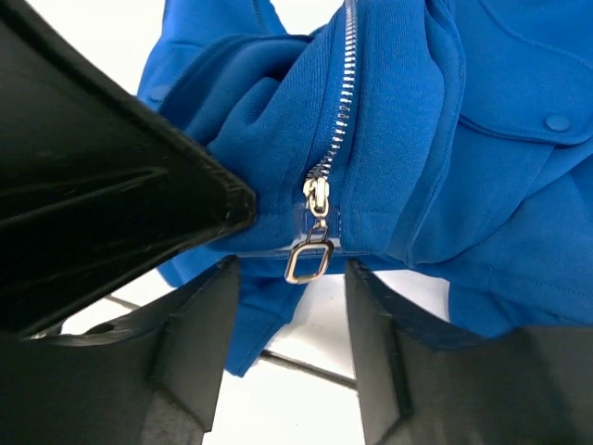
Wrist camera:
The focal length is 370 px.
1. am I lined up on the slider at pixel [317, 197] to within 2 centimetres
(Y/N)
N
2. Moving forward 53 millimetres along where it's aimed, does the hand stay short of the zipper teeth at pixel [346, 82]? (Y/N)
N
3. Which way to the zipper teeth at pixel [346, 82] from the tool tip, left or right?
The answer is right.
